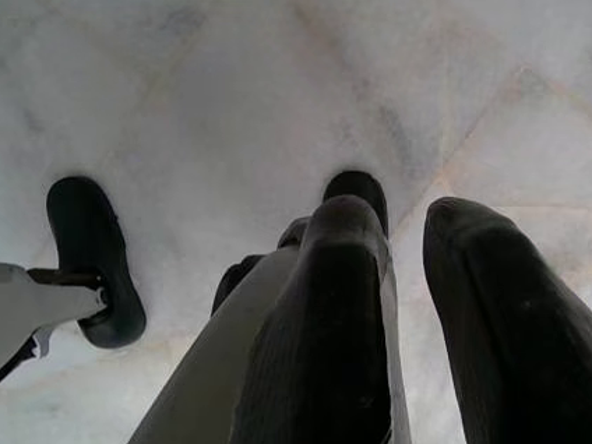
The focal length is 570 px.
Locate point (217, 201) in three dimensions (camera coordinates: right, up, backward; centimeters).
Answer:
(-8.7, 2.4, -63.9)

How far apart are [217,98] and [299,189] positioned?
0.448ft

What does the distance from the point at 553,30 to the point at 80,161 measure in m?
0.55

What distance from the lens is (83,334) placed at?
68.1cm

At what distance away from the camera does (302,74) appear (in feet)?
2.00

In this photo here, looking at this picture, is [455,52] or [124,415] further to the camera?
[124,415]

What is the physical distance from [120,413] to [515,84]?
1.908 ft

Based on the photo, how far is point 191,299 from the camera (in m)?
0.66

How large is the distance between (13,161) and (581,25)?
653 millimetres

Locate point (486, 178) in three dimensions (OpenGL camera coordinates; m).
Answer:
(0.206, 0.048, -0.593)

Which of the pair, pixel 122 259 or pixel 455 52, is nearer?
pixel 455 52

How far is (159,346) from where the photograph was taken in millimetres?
670

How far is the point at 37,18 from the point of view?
64.7cm

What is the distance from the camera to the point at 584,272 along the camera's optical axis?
59.2 centimetres

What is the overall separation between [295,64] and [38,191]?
330 millimetres

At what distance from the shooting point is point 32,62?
65.4 cm

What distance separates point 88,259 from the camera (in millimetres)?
635

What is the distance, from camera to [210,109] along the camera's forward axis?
62.9 centimetres

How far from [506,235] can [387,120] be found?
0.54 meters

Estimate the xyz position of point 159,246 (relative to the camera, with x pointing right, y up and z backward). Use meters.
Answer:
(-0.153, -0.026, -0.656)

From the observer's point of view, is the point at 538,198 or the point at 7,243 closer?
the point at 538,198
